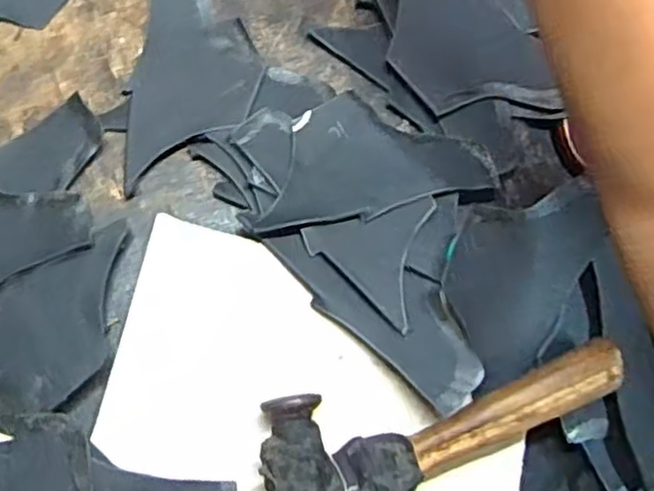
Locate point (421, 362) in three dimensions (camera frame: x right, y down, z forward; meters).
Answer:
(0.047, 0.060, 0.367)

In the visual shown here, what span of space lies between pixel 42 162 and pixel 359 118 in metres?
0.19

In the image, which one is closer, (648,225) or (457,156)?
(648,225)

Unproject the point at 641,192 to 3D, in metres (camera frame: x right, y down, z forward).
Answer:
(0.136, -0.024, 0.323)

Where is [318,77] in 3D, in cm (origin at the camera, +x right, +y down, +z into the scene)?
(-0.6, -10.8, 44.0)

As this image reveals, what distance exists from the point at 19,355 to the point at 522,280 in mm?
274

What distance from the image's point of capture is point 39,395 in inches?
13.82

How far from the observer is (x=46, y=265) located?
379 millimetres

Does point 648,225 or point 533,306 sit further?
point 533,306

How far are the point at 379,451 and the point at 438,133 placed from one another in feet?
0.64

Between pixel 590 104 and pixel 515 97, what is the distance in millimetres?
134

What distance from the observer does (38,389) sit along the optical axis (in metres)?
0.35

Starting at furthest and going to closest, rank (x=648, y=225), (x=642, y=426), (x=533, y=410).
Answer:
(x=642, y=426) → (x=533, y=410) → (x=648, y=225)

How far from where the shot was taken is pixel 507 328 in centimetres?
38.0

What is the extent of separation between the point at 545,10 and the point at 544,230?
126 millimetres

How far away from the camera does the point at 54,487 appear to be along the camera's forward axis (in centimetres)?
33.1

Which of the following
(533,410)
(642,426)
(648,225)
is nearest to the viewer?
(648,225)

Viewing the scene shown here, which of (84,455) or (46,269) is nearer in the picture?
(84,455)

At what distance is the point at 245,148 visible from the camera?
1.331ft

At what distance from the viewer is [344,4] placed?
457 millimetres

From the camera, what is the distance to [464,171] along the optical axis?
0.42m

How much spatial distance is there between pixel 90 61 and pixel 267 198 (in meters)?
0.15

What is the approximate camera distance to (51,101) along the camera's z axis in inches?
16.29
